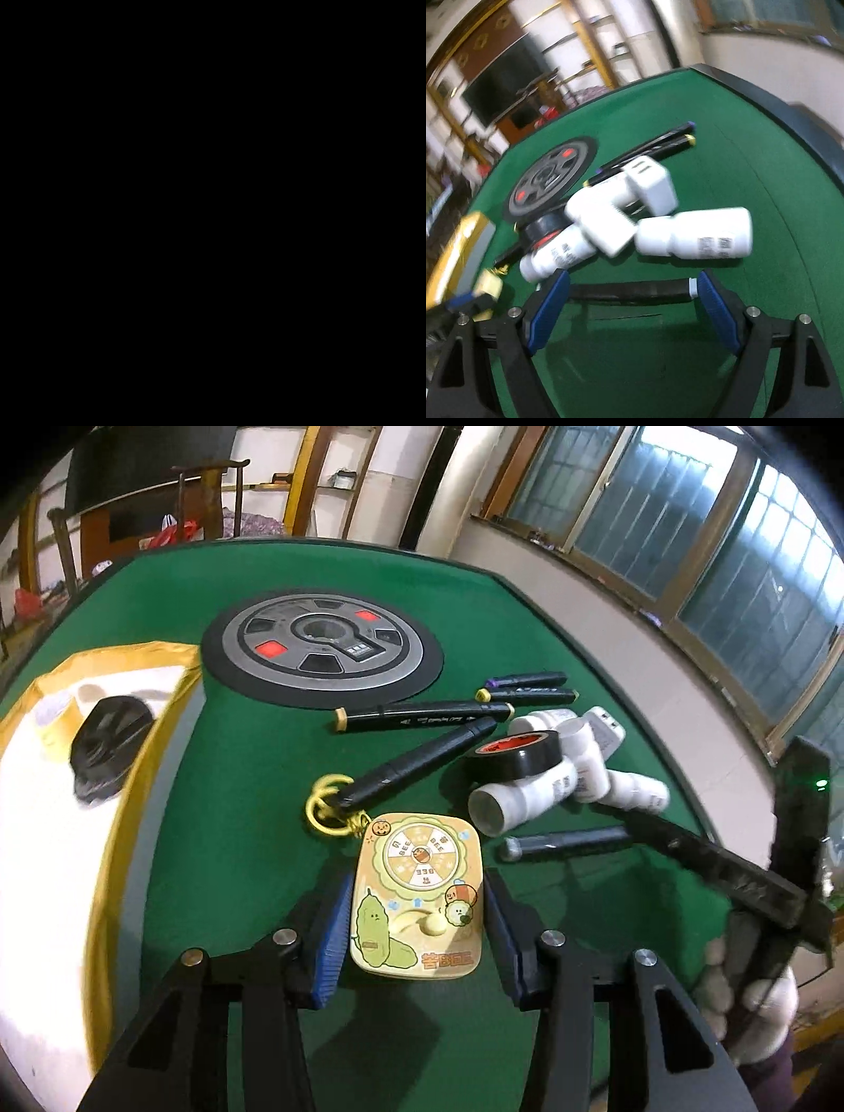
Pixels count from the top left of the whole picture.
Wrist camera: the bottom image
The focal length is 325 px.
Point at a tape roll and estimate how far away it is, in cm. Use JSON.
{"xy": [514, 755], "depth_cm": 16.8}
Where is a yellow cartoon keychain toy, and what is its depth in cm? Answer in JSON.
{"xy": [416, 890], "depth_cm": 10.4}
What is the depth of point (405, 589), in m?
0.396
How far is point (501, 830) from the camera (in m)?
0.170
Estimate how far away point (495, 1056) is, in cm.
11.2
